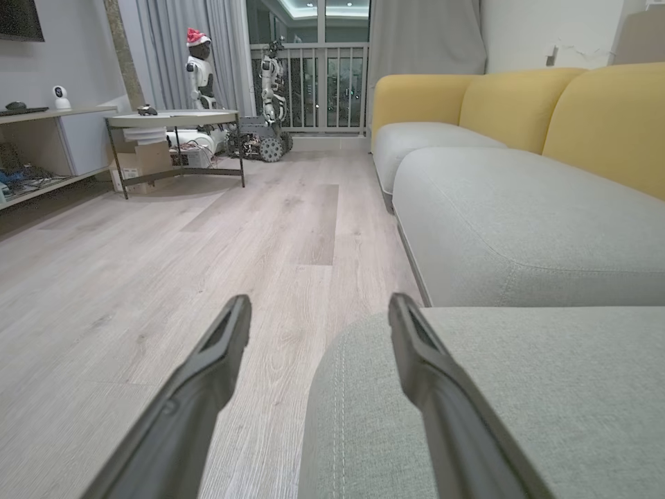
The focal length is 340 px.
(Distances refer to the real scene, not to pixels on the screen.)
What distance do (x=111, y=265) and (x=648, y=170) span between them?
175.0 cm

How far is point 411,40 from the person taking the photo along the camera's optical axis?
3.059 metres

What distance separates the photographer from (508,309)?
0.429 metres

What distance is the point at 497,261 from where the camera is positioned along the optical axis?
61.2 cm

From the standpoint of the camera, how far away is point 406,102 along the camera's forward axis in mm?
2542

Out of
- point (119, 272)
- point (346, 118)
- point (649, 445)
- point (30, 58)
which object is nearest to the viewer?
point (649, 445)

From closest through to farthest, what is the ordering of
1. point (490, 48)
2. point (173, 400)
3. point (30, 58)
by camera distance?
point (173, 400), point (30, 58), point (490, 48)

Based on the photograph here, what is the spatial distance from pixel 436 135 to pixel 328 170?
1.079m

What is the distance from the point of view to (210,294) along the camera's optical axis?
1098 mm

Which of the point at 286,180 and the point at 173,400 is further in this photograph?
the point at 286,180

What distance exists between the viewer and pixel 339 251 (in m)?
1.381

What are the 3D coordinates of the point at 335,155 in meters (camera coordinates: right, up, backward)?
(0.030, 0.857, -3.187)

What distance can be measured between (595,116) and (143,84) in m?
3.057

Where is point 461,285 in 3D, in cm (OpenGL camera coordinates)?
(24.7, -7.0, -67.8)

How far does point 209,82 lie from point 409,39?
1.811 meters

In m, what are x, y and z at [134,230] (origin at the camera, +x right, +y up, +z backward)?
(-0.934, 0.089, -1.599)

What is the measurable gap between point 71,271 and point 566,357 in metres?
1.496

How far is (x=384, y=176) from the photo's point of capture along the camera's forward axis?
1.774 metres

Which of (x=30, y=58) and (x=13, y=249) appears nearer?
(x=13, y=249)

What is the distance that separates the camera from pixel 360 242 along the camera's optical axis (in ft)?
4.825

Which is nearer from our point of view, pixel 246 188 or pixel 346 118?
pixel 246 188

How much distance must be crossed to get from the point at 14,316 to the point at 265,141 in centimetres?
234.6

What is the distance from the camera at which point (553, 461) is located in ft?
0.812
